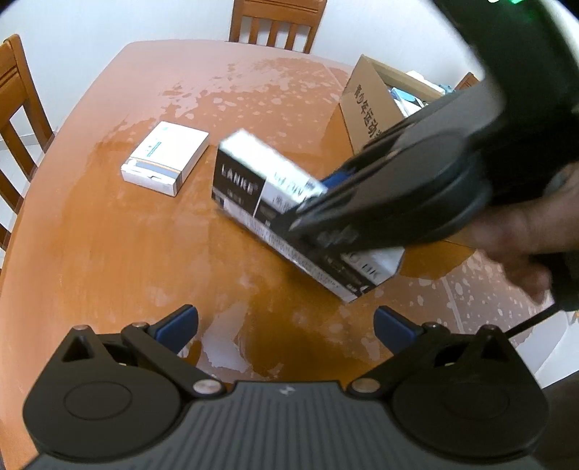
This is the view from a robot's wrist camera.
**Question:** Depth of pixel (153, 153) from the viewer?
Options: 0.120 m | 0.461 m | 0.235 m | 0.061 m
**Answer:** 0.235 m

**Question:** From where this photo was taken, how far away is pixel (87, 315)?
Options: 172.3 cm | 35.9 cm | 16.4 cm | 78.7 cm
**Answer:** 16.4 cm

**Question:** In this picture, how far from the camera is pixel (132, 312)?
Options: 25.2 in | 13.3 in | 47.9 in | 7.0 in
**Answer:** 7.0 in

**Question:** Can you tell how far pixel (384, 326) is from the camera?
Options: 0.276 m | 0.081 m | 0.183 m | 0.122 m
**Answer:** 0.122 m

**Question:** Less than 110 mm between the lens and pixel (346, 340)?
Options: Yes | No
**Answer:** No

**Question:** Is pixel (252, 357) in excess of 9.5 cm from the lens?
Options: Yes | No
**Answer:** Yes

